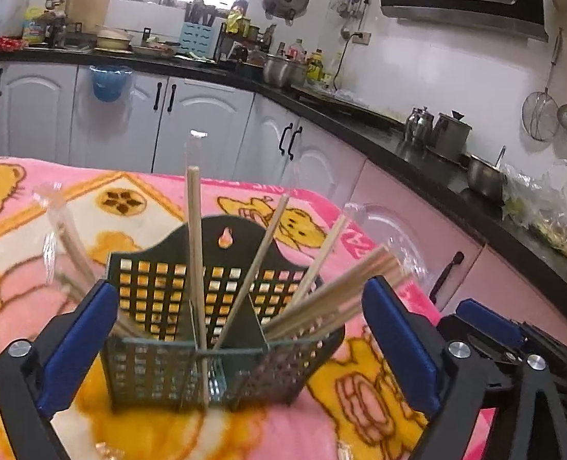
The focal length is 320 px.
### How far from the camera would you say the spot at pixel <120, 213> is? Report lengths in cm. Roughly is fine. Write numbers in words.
Forty-five centimetres.

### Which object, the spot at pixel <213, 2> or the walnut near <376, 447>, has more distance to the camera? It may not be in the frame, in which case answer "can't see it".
can't see it

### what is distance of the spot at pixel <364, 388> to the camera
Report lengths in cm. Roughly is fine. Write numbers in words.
Thirty-two centimetres.

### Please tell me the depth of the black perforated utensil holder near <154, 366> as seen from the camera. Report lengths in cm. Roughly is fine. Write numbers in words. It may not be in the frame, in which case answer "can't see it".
Nineteen centimetres.

